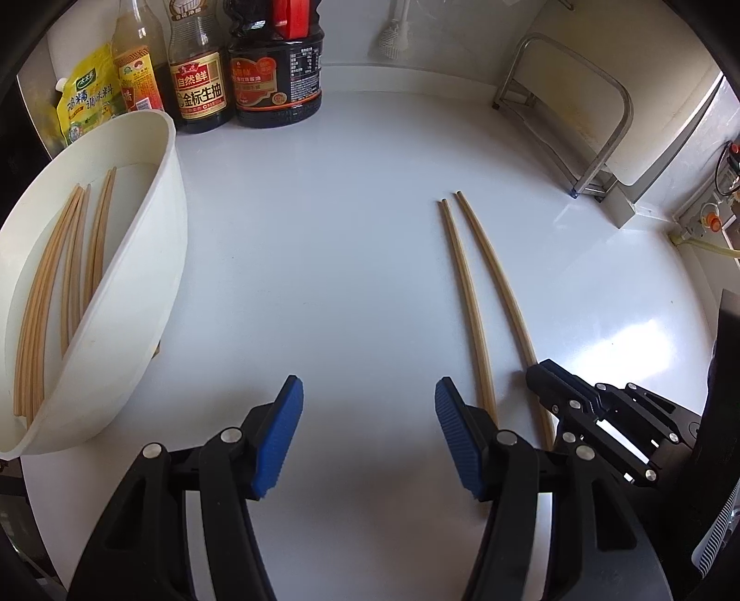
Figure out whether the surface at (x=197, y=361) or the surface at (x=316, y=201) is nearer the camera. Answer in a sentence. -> I'd say the surface at (x=197, y=361).
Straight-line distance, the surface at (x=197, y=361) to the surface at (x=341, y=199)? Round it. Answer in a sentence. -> The distance is about 15 cm.
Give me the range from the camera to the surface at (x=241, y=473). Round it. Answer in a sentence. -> It's roughly 6 cm from the lens.
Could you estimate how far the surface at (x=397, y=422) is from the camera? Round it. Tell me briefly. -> Close to 15 cm.
